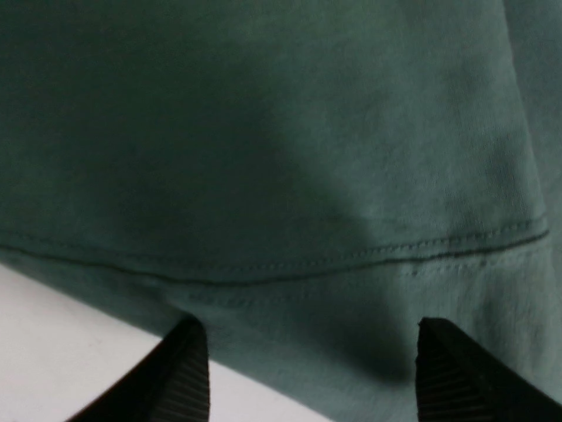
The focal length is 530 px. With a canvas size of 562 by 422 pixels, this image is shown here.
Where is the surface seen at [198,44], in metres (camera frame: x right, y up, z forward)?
(-0.017, 0.034, 0.111)

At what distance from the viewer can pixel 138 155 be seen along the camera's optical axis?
11.7 cm

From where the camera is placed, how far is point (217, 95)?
0.380ft

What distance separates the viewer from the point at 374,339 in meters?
0.146

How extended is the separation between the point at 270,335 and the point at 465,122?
7.4 cm

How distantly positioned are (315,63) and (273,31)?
0.037 feet

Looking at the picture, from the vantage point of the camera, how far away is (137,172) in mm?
118

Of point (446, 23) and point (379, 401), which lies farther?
point (379, 401)

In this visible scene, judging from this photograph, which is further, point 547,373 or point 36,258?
point 547,373

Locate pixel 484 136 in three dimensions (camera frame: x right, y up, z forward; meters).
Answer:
(0.052, 0.019, 0.135)

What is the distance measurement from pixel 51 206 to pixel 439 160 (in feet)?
0.304

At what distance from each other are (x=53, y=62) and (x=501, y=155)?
0.356 ft

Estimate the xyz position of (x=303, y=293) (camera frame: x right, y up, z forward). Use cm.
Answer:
(0.6, -2.2, 13.8)

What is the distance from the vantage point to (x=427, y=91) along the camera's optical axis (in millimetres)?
125

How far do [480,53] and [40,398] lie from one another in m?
0.134

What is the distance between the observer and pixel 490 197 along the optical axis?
14.2 centimetres

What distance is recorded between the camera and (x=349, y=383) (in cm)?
15.1

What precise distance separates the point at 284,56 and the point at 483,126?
0.182ft

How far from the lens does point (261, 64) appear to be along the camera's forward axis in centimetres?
11.3

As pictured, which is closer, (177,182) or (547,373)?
(177,182)

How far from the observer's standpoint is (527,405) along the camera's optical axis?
0.254ft
